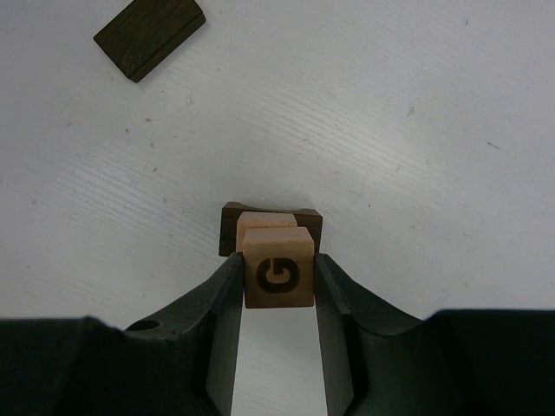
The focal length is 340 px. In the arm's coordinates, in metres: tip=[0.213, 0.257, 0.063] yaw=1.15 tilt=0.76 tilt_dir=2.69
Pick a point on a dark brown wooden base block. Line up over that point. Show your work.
Dark brown wooden base block: at (229, 236)
Where the gripper would land: (281, 254)
Gap right in the image ≈ -0.029 m
Gap up in the image ≈ 0.000 m
Image right, in the arm's axes = (cos(yaw), sin(yaw)) = (cos(1.15), sin(1.15)) = (0.408, 0.913)
Image up, in the arm's axes = (-sin(yaw), cos(yaw)) = (-0.913, 0.408)
Move = gap right * image right + gap up * image up = -0.029 * (0.408, 0.913) + 0.000 * (-0.913, 0.408) = (-0.012, -0.026) m
Target = tip + move = (0.213, 0.257) + (-0.012, -0.026) = (0.201, 0.231) m
Distance to move = sqrt((-0.012)^2 + (-0.026)^2) = 0.029 m
Lined up already (within 0.02 m)? 0.029 >= 0.02, so no
